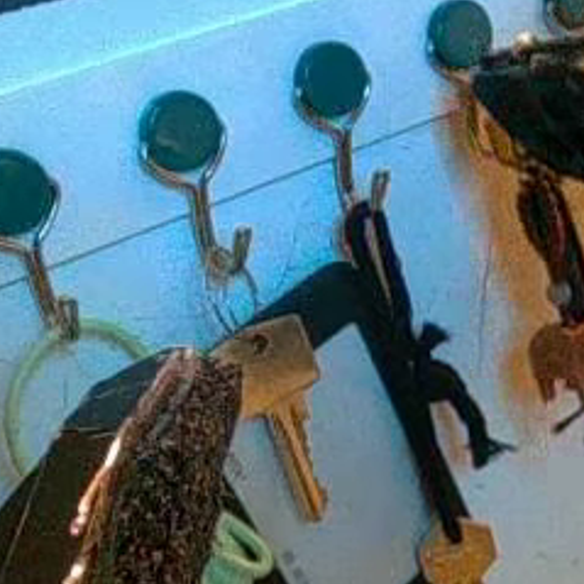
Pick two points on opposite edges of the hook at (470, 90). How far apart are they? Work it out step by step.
Real size ≈ 4.3 cm
Endpoints: (451, 2), (484, 155)
Apparent size = sqrt((484 - 451)^2 + (155 - 2)^2) = 157 px
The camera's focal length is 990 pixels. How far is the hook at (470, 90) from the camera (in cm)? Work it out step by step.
Distance from the camera = focal length * real size / apparent size = 990 * 4.3 / 157 = 27.1 cm
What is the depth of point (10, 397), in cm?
22.3
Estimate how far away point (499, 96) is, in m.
0.24
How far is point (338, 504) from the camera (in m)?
0.27
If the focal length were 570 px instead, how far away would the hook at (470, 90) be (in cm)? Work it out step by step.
Distance from the camera = focal length * real size / apparent size = 570 * 4.3 / 157 = 15.6 cm
